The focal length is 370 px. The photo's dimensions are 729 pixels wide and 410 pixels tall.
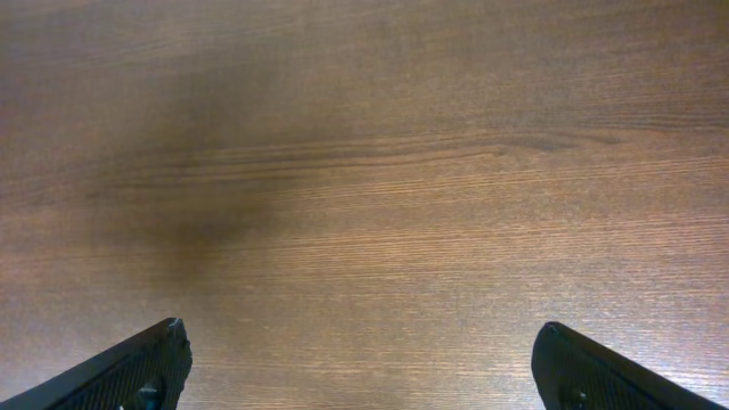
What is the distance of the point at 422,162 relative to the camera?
0.34m

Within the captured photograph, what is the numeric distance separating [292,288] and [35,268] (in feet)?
0.94

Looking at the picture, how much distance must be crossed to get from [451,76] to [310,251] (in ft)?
0.71

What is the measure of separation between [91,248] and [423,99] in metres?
0.37

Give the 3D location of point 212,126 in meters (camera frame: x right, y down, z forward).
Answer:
(-0.161, -0.083, 0.398)

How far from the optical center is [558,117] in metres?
0.33

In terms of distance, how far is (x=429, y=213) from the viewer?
32.9cm

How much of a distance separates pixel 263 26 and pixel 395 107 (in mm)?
193

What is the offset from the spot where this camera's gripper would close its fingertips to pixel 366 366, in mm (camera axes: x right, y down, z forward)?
(4, 99, 208)

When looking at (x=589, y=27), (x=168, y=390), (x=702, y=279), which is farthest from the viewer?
(x=589, y=27)

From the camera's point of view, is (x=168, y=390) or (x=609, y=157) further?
(x=609, y=157)

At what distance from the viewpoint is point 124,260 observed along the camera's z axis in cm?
37.1

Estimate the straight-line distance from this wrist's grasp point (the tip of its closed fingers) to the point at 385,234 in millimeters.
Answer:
238

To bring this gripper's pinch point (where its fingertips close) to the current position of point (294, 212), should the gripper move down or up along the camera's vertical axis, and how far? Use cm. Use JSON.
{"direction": "up", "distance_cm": 2.6}

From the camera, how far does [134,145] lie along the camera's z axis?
16.15 inches

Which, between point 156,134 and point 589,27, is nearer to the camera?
point 589,27

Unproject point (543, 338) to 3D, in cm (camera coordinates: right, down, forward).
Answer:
(4.5, 3.4, 9.1)

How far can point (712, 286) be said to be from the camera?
0.28 metres

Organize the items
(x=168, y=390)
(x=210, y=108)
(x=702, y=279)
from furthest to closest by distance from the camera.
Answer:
(x=210, y=108), (x=702, y=279), (x=168, y=390)

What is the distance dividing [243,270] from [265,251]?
0.091 feet

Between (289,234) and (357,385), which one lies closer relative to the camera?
(357,385)

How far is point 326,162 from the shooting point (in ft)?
1.19

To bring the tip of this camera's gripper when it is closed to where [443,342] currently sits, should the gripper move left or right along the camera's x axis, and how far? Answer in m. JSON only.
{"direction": "right", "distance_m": 0.067}

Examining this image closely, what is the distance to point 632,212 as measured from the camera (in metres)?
0.30

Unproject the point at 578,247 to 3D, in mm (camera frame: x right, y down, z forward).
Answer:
(177, 36, 300)

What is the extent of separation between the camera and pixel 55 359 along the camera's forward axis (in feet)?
1.16

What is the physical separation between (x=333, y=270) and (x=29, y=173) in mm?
385
